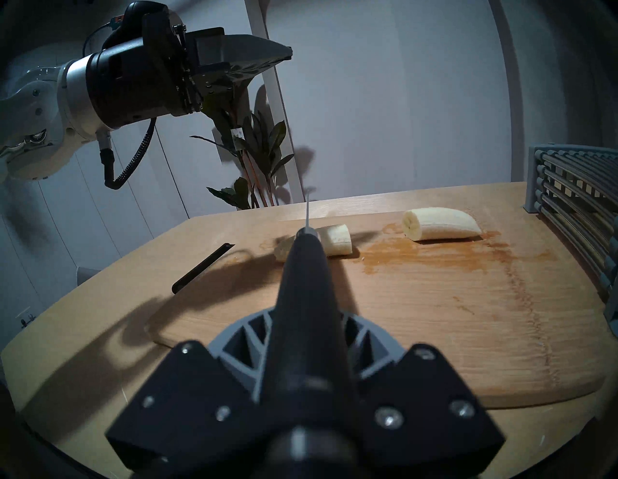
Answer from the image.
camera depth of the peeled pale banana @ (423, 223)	22.3 centimeters
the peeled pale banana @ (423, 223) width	3.1 centimeters
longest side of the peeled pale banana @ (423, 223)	7.1 centimeters
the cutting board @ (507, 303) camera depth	13.9 centimeters
